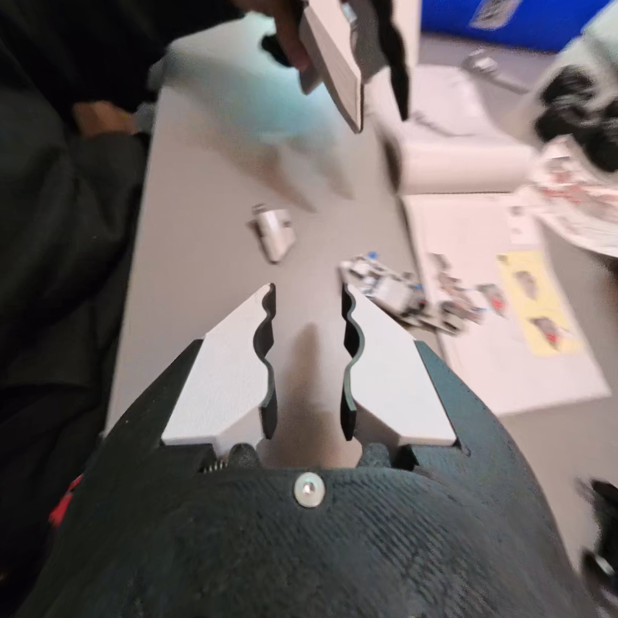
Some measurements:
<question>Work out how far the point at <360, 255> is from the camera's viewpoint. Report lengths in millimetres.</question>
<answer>200 millimetres, roughly.</answer>
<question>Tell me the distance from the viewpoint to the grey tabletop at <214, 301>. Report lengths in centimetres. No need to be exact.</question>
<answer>Estimated at 19 centimetres.</answer>
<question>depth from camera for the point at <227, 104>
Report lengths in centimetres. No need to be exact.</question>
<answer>Maybe 25 centimetres.</answer>
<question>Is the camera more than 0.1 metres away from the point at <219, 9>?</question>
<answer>yes</answer>
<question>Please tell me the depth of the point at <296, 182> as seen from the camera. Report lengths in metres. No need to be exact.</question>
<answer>The depth is 0.23 metres.</answer>
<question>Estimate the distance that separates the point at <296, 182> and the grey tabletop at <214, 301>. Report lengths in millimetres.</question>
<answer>130 millimetres</answer>
